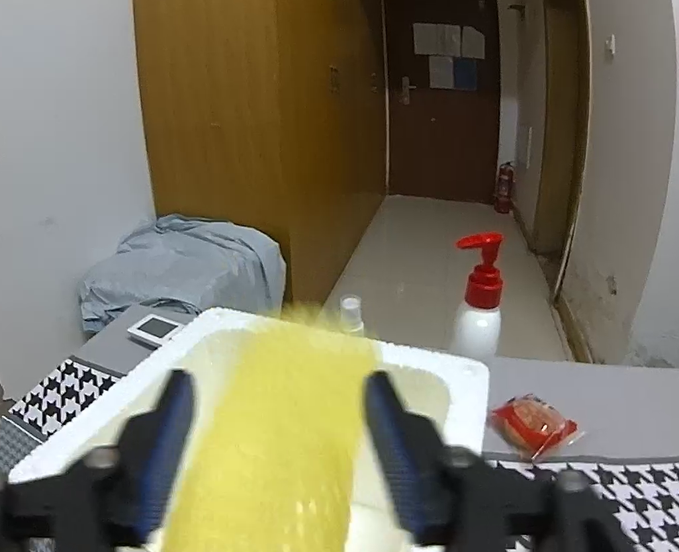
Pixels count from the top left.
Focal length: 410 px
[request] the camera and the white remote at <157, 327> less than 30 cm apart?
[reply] No
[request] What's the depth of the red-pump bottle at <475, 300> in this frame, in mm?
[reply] 287
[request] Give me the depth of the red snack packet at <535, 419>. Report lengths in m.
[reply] 0.342
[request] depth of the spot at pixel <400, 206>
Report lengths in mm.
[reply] 3519
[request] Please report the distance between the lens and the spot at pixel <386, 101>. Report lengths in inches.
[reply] 137.2
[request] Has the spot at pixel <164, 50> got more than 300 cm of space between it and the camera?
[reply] No
